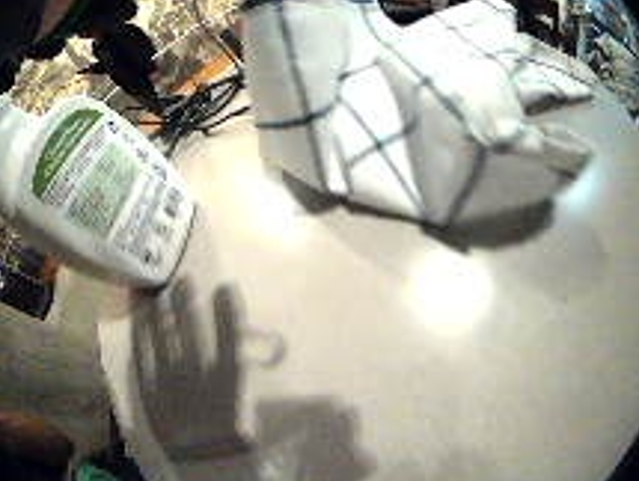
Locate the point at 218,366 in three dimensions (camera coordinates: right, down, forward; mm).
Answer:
(-57, 75, 112)

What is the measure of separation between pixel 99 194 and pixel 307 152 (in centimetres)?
12.4

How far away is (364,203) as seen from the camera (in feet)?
0.397

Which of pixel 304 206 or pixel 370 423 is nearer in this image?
pixel 370 423

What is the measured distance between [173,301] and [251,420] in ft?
0.345

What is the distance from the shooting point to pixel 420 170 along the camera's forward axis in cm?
10.0

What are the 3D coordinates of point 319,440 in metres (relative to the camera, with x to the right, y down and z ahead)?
(0.003, 0.092, 0.081)

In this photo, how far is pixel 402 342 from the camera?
0.094 m

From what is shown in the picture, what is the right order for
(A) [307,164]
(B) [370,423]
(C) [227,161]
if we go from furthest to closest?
(C) [227,161] > (A) [307,164] > (B) [370,423]

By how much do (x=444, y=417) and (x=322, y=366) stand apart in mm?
61

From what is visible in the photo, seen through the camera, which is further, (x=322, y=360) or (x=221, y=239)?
(x=221, y=239)

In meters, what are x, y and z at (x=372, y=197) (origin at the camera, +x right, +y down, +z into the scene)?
(0.028, -0.022, 0.114)

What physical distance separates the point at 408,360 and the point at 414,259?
0.048 m

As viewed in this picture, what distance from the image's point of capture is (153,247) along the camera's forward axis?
131 millimetres

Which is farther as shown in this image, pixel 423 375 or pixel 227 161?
pixel 227 161

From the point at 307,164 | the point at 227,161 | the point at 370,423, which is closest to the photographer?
the point at 370,423

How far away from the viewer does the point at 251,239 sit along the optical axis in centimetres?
14.1

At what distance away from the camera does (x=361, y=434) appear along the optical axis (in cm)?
7.9

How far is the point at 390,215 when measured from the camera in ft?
0.406

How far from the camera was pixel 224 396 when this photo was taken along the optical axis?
0.102m

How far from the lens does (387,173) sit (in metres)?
0.107

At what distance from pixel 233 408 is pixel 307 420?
1.70 inches
